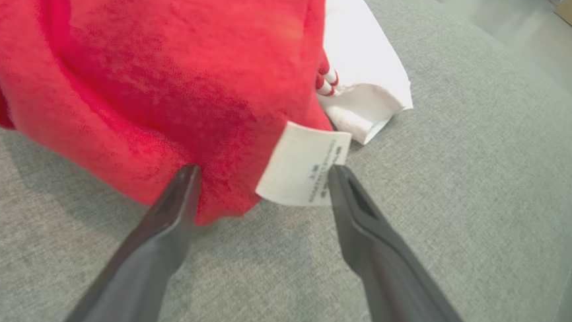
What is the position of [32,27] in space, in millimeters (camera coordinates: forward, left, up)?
(72, 63, 33)

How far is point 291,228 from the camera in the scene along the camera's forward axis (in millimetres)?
146

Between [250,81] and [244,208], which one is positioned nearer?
[250,81]

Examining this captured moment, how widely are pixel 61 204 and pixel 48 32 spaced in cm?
6.7

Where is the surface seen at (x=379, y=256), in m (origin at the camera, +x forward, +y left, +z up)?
(0.075, -0.021, -0.022)

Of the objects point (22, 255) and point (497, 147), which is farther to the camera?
point (497, 147)

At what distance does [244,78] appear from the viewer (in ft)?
0.256

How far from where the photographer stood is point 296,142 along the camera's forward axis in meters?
0.091

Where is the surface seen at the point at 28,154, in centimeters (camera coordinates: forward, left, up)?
(11.9, 10.5, 0.3)

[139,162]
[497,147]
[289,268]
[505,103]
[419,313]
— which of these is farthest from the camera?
[505,103]

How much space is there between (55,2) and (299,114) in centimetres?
7.0

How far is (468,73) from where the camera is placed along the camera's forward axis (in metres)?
0.326

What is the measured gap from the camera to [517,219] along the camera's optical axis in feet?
0.729

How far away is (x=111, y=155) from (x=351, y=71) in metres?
0.135

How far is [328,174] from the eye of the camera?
0.339ft

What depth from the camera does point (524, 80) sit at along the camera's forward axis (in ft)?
1.230

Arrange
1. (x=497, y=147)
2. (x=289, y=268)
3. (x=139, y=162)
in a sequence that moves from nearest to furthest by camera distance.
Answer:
(x=139, y=162)
(x=289, y=268)
(x=497, y=147)

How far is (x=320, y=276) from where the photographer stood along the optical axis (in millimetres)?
139

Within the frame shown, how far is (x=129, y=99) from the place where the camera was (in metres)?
0.080

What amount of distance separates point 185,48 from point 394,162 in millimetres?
157

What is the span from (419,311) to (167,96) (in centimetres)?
7.4

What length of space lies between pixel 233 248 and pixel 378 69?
0.125 meters
